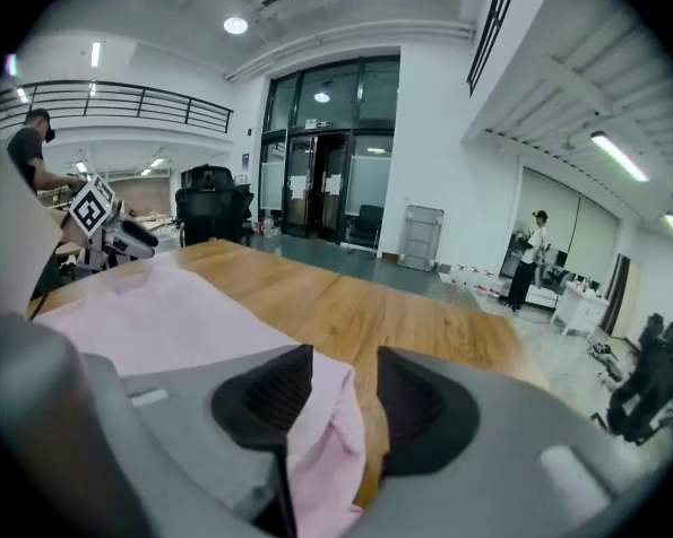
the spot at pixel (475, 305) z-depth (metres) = 2.09
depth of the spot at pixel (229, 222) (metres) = 1.17
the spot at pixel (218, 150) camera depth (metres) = 3.77
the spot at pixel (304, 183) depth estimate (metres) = 3.77
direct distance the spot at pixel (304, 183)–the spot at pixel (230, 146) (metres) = 2.78
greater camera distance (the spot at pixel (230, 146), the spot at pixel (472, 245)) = spot at pixel (230, 146)
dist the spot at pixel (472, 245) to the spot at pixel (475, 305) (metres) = 1.10
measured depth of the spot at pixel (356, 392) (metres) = 0.16
